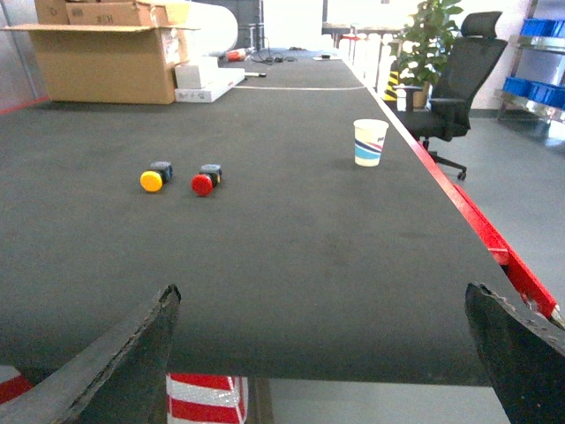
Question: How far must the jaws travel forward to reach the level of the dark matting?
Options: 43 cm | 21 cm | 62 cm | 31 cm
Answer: 31 cm

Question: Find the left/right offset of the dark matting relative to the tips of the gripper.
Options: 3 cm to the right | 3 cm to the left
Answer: 3 cm to the right

